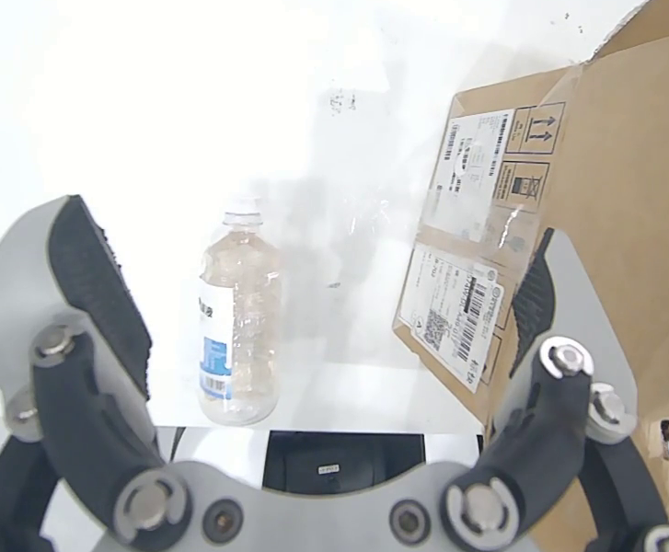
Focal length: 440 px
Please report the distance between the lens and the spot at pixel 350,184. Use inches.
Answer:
15.6 in
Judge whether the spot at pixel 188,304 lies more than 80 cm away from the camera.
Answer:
no
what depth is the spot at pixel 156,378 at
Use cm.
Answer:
40.3 cm
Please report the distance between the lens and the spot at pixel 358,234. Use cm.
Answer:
41.2 cm
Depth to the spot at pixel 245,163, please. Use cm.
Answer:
36.9 cm
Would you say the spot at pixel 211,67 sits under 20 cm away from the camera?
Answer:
no
